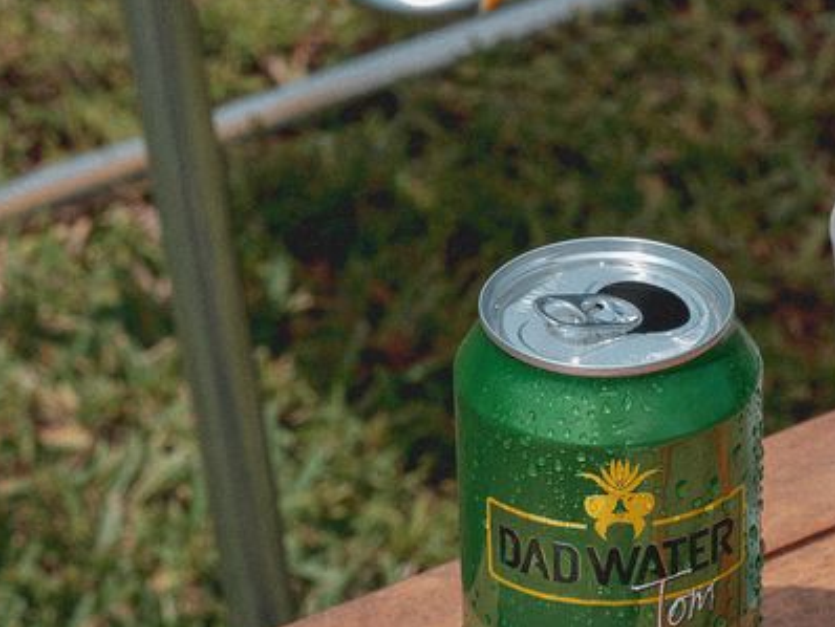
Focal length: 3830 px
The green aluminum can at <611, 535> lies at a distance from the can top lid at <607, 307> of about 4.9 centimeters.
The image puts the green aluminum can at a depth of 79.9 centimeters.
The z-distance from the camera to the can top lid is 80.6 centimeters.
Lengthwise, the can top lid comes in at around 5.4 centimeters.
